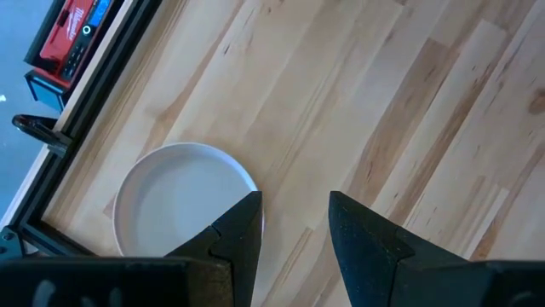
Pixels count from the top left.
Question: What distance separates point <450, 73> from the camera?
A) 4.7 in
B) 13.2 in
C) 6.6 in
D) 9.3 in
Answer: B) 13.2 in

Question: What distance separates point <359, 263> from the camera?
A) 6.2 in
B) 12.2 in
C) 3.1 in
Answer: C) 3.1 in

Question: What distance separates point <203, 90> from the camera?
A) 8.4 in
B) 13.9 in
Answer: B) 13.9 in

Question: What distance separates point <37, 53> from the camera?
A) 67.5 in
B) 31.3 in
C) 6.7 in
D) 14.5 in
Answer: B) 31.3 in

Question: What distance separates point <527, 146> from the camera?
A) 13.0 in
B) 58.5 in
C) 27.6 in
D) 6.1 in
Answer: A) 13.0 in

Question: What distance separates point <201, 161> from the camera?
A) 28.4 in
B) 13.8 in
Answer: B) 13.8 in

